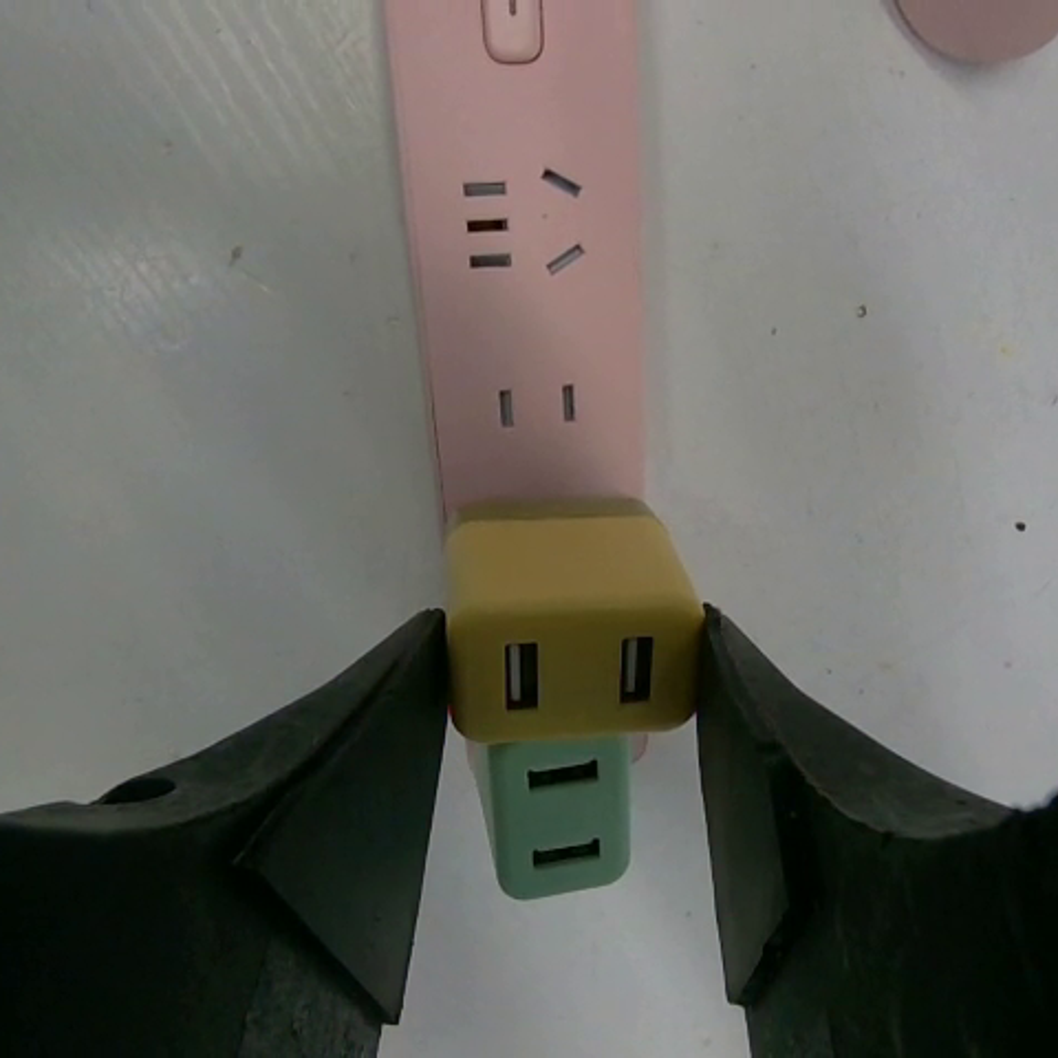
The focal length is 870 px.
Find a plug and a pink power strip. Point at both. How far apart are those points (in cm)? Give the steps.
Plug: at (552, 794), depth ≈ 15.4 cm
Pink power strip: at (512, 89), depth ≈ 15.2 cm
Offset across the image ≈ 12.5 cm
Depth offset = 15.4 - 15.2 = 0.2 cm
Distance = sqrt(offset across the image^2 + depth offset^2) = sqrt(12.5^2 + 0.2^2) = 12.5 cm
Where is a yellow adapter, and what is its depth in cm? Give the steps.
Position in the image: (571, 607)
Edge pixels: (448, 624), (701, 617)
Size in the image = sqrt((701 - 448)^2 + (624 - 617)^2) = 253 px
True size ≈ 3.9 cm
Depth = focal length * true size / size in the image = 870 * 3.9 / 253 = 13.4 cm
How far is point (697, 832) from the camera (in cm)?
26.1
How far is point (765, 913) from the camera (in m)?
0.082
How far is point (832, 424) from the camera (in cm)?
21.9
